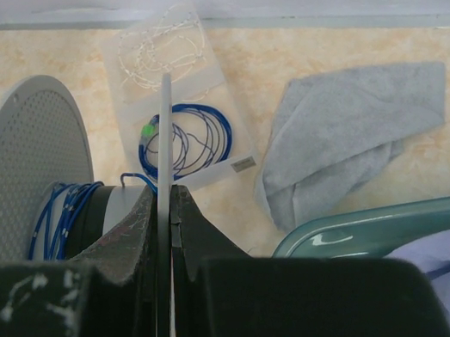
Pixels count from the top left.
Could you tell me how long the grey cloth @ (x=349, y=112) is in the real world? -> Maybe 27.0 cm.
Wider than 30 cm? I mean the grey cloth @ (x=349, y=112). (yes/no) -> No.
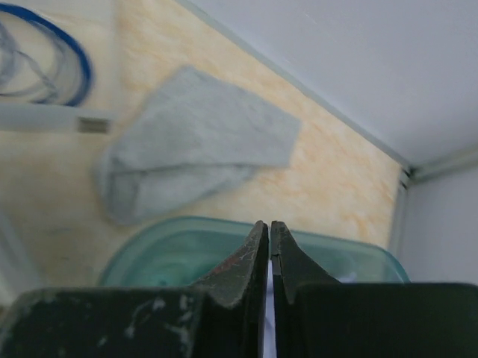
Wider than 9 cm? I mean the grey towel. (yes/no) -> Yes.
